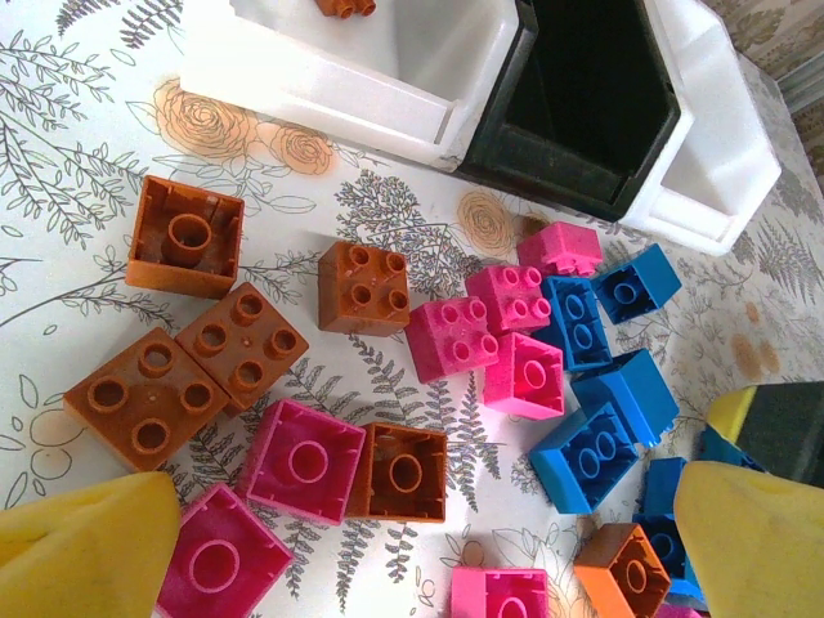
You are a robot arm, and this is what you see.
Looking across the image horizontally, which side of the gripper fingers is the magenta brick at (451,340) on?
right
Sideways direction to move the gripper away from the small orange-brown studded plastic brick at (149,398)?
right
in this photo, which way does the pink brick at (301,460) have to slide to end up at the magenta brick at (451,340): right or left?
right
For the pink brick at (301,460) to reach the magenta brick at (451,340), which vertical direction in the image does it need to move?
up
If the small orange-brown studded plastic brick at (149,398) is the reference, is the magenta brick at (451,340) closer to the camera or farther away?
farther
